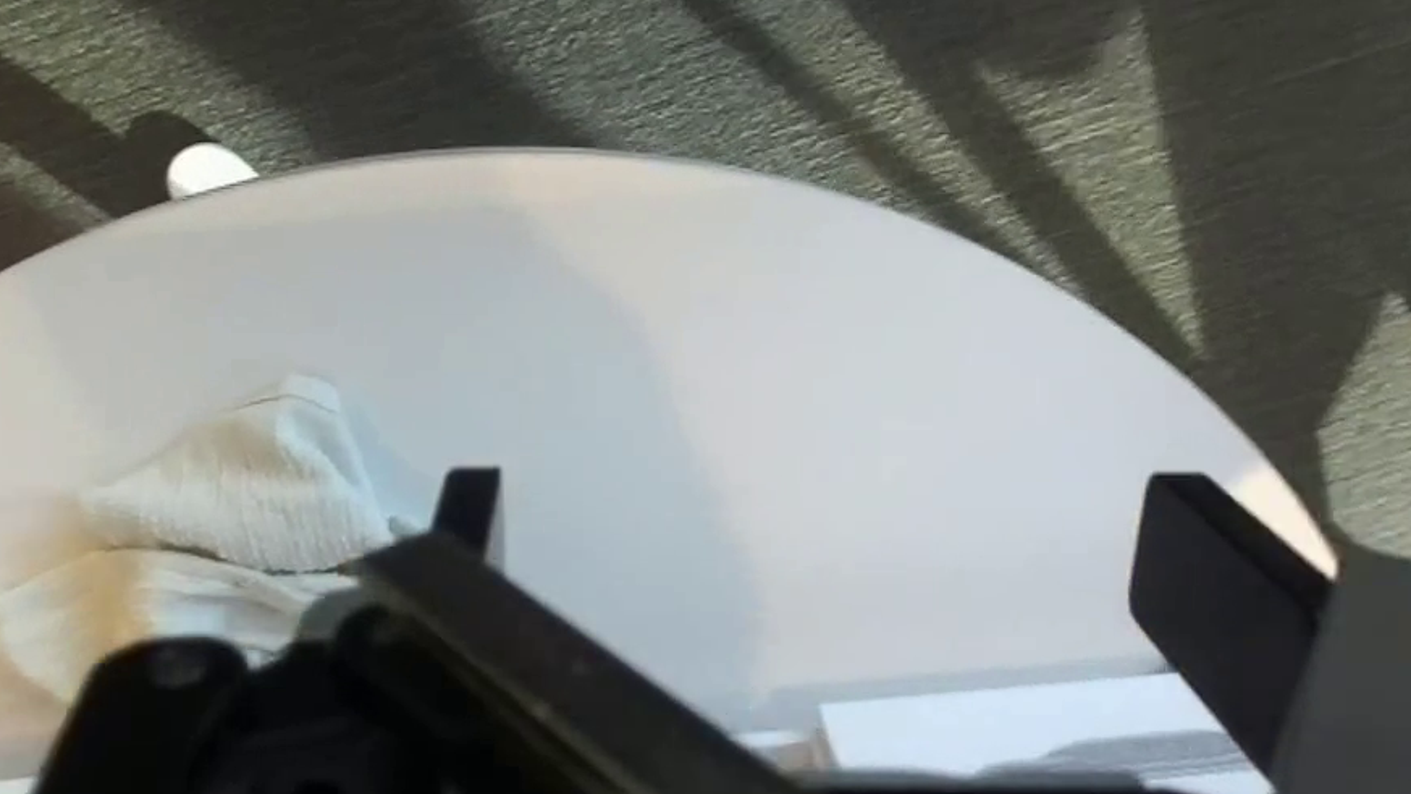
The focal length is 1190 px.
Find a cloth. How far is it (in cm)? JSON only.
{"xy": [227, 527], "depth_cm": 49.3}
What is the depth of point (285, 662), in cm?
11.2
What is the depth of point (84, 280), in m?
0.500
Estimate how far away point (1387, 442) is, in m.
1.398
